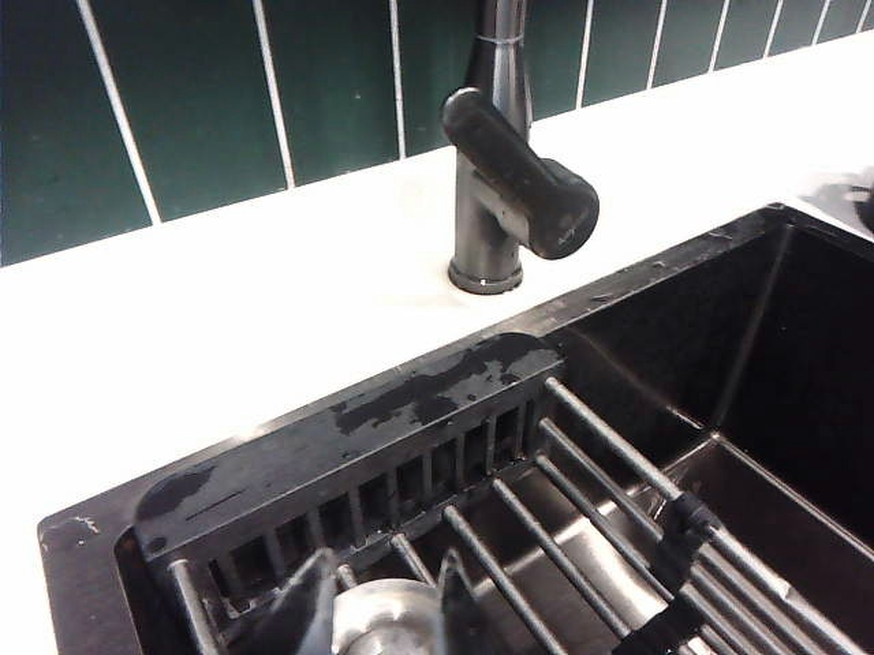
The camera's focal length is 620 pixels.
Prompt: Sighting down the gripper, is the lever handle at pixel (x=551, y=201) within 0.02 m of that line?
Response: No

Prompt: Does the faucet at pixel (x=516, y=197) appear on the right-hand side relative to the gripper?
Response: Yes

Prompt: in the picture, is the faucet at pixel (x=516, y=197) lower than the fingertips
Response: No

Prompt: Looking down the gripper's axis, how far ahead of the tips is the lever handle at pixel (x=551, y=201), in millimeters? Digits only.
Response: 214

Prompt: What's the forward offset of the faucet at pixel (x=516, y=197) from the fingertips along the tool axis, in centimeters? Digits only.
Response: 20.8

